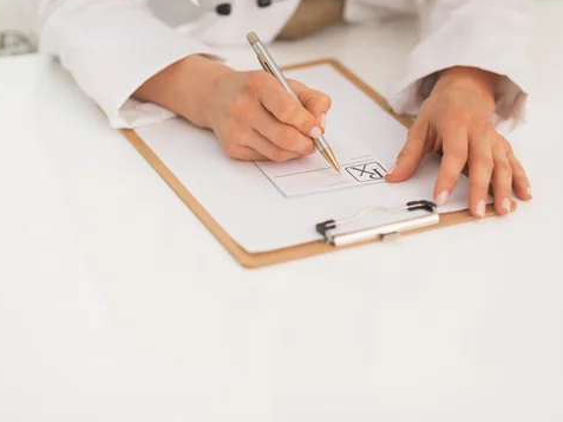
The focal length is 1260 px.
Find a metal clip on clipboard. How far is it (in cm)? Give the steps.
Pixel: (380, 228)
Endpoints: (322, 235), (437, 213)
Size in pixels = sqrt((437 - 322)^2 + (235 - 213)^2) = 117 px
True size: about 9.0 cm
Depth = focal length * true size / size in pixels = 1260 * 9.0 / 117 = 96.9 cm
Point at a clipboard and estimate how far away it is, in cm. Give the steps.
Pixel: (326, 226)
Endpoints: (170, 187), (514, 208)
Size in pixels = sqrt((514 - 170)^2 + (208 - 187)^2) = 345 px
True size: about 26.5 cm
Depth = focal length * true size / size in pixels = 1260 * 26.5 / 345 = 96.8 cm
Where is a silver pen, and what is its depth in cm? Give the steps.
Pixel: (281, 78)
Endpoints: (249, 33), (339, 170)
Size in pixels = sqrt((339 - 249)^2 + (170 - 33)^2) = 164 px
True size: about 13.9 cm
Depth = focal length * true size / size in pixels = 1260 * 13.9 / 164 = 106.8 cm
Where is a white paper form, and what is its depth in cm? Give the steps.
Pixel: (302, 212)
Endpoints: (179, 179), (463, 176)
Size in pixels = sqrt((463 - 179)^2 + (179 - 176)^2) = 284 px
True size: about 23.4 cm
Depth = focal length * true size / size in pixels = 1260 * 23.4 / 284 = 103.8 cm
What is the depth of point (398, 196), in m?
1.017
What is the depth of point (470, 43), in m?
1.161
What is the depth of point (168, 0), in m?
1.334
